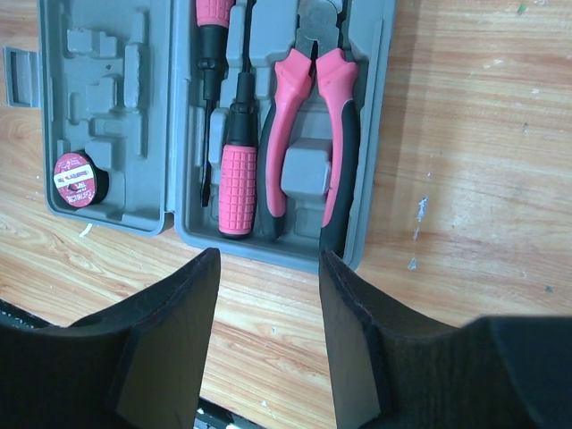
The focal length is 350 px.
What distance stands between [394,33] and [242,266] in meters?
0.168

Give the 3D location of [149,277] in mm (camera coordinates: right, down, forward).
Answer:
(-106, 51, 273)

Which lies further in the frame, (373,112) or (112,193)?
(112,193)

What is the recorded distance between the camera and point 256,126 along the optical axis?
0.204 m

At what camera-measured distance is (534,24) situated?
0.160 m

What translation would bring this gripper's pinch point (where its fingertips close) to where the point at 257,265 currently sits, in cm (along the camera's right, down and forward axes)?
(-1.1, 1.6, 8.5)

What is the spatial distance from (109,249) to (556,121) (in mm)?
310

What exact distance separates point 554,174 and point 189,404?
0.608 ft

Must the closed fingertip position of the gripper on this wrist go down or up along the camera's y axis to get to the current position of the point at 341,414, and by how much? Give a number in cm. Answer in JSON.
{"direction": "down", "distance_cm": 3.7}

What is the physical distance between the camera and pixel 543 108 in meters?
0.163

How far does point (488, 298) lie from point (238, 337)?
16.1 centimetres

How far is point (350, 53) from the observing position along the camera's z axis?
0.176m

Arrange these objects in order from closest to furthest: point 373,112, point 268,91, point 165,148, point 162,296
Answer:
point 162,296, point 373,112, point 268,91, point 165,148

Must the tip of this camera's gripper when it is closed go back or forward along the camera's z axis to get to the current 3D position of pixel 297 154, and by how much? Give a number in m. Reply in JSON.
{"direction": "forward", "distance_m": 0.042}

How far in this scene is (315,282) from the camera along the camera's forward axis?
8.64 inches

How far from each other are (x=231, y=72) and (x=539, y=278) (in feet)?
0.655

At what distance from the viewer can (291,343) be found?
9.11 inches

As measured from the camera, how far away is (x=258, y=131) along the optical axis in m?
0.206

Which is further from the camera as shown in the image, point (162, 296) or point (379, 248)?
point (379, 248)

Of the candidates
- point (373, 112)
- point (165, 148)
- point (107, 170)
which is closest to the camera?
point (373, 112)

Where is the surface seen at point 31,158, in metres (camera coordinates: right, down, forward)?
(-0.228, -0.048, 0.311)

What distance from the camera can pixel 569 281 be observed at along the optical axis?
0.167 m

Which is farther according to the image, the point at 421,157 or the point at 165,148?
the point at 165,148

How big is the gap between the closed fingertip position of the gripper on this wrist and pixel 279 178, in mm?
63

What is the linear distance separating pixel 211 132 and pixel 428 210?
0.437 feet

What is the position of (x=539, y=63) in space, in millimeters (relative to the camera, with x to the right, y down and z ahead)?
(120, -70, 161)

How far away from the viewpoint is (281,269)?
22.8 cm
